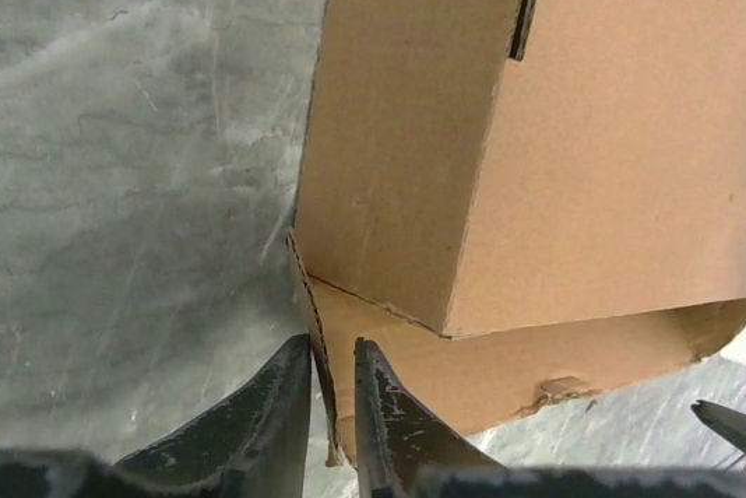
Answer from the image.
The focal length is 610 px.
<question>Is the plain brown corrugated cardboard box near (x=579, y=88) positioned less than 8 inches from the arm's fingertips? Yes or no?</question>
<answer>yes</answer>
